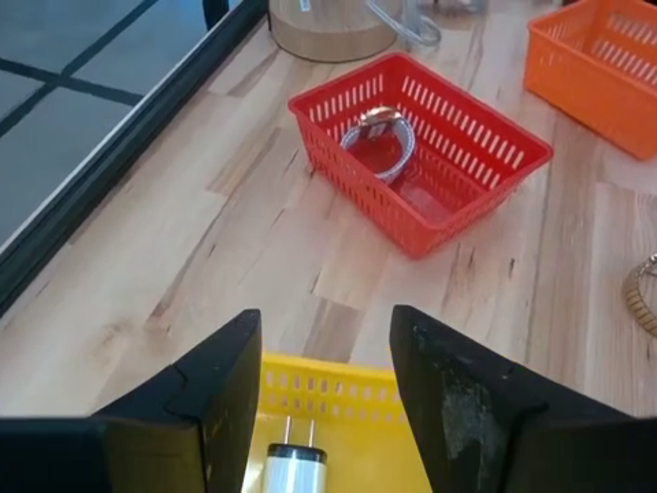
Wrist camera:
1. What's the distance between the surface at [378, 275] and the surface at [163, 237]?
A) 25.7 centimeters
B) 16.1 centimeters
B
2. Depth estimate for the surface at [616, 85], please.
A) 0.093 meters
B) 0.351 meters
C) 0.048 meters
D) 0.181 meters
B
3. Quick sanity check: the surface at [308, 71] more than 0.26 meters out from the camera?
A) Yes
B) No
A
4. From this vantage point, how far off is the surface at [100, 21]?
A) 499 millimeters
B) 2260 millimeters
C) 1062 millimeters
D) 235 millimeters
B
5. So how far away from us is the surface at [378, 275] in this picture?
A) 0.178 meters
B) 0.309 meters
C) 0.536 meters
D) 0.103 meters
B
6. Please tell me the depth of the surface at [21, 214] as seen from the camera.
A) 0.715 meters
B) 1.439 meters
B
